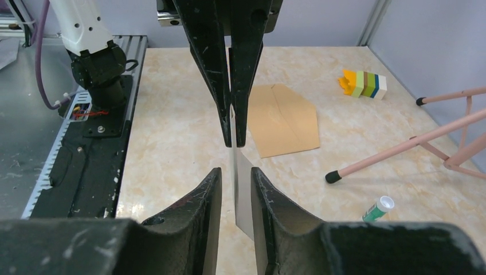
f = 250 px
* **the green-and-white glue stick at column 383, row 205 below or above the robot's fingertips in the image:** Below.
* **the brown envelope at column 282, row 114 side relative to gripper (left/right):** Right.
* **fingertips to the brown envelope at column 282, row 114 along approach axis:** 32.9 cm.
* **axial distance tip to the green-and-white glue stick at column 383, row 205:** 7.1 cm.
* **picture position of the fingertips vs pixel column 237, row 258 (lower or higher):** Higher.
